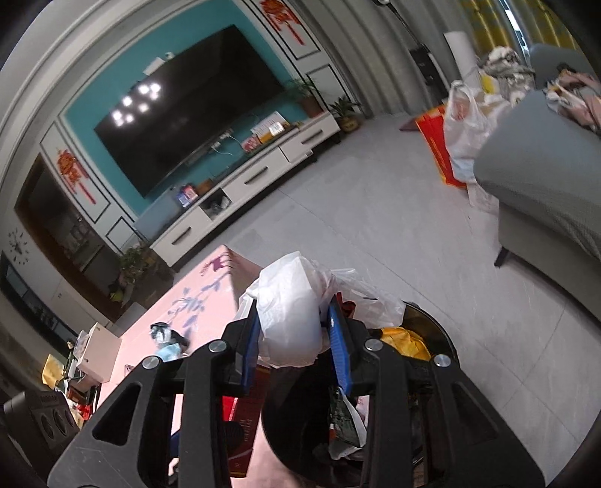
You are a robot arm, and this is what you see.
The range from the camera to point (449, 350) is 0.16 meters.
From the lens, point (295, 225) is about 1.38 meters away.
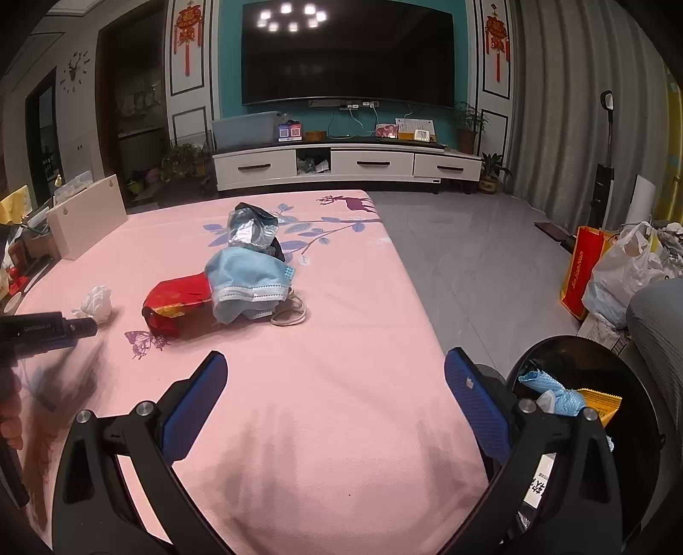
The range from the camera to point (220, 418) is 0.14 meters.
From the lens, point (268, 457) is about 0.12 meters away.
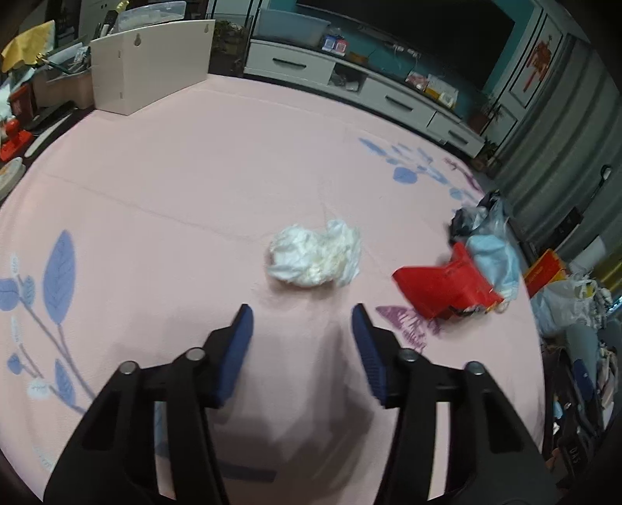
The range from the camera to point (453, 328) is 0.16 meters.
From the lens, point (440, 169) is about 0.33 meters away.
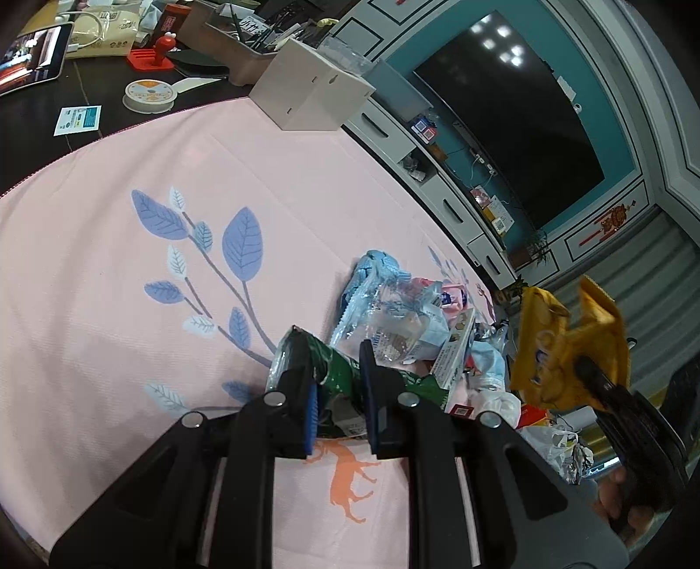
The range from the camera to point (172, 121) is 0.20 meters.
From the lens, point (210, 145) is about 0.22 meters away.
